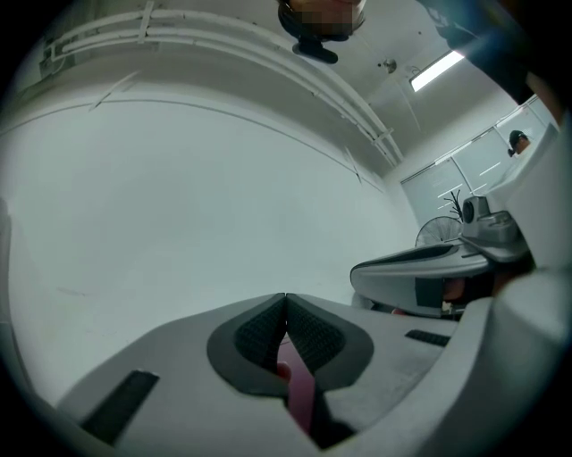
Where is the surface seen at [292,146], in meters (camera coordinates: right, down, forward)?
(0.060, -0.615, 0.921)

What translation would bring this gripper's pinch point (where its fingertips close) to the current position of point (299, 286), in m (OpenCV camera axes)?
(0.057, 0.198, 0.446)

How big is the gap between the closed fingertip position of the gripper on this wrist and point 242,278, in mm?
396

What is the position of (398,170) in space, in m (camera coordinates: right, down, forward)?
(2.134, -1.103, 1.976)

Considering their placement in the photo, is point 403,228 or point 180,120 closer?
point 180,120

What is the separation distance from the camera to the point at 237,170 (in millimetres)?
597

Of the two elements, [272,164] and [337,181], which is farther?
[337,181]

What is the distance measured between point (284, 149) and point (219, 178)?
1.778 feet

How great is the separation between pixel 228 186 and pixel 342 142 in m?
1.967

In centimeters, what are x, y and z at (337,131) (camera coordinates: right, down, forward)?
(85.4, -157.7, 183.0)

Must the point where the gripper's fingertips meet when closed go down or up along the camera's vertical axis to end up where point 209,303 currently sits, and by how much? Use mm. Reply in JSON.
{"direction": "down", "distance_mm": 188}

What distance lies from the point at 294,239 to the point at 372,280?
1.796 feet

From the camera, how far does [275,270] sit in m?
0.526

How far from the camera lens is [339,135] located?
1790mm

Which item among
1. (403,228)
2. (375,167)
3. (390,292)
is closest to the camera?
(390,292)

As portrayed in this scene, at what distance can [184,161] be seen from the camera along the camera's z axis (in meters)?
0.466

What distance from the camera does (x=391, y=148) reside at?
1.666 meters

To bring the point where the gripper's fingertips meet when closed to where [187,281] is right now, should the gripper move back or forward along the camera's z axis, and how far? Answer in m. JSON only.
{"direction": "forward", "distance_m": 0.243}

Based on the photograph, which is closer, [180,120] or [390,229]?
[180,120]

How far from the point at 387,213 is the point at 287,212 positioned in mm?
1705

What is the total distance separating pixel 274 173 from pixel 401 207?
7.997 ft

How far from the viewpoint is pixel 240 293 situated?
42.8 centimetres

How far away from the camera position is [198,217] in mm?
439

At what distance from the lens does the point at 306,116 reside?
1455mm

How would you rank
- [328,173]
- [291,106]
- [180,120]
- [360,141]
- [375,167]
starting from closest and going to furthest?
1. [180,120]
2. [328,173]
3. [291,106]
4. [360,141]
5. [375,167]

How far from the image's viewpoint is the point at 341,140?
1.735 m

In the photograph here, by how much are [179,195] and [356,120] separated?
194.0cm
